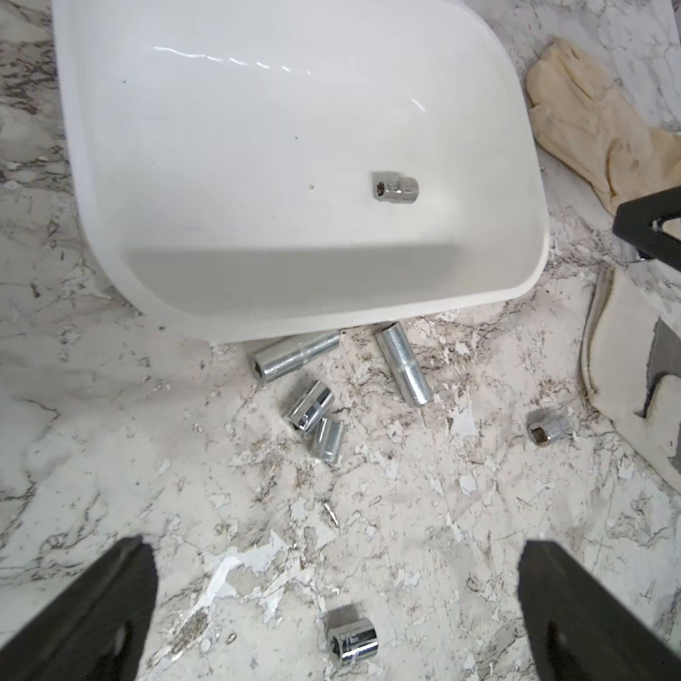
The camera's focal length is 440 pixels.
**Where is the small shiny socket at 313,402 left-right relative to the gripper fingers, and how far? Tell me briefly.**
Approximately 0.4 inches left.

**Project the fingertip-to-small shiny socket at 313,402 vector onto the approach axis: how long is it? Tell me briefly.**
Approximately 4.8 inches.

